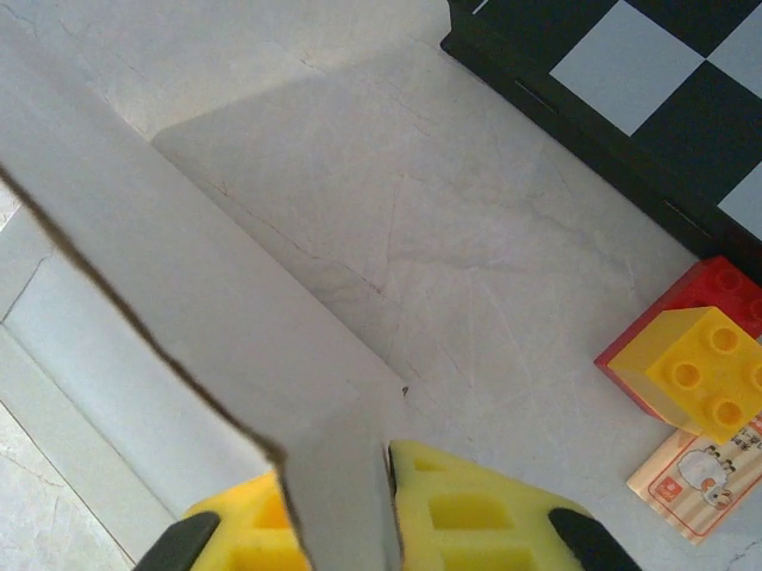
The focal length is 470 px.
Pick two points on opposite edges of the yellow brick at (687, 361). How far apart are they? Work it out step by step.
Real span ≈ 5.0 cm
Endpoints: (644, 324), (753, 417)
Span in the image = √((753 - 644)² + (417 - 324)²) = 143 px
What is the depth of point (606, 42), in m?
0.18
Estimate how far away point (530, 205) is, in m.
0.22
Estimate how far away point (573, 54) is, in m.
0.18
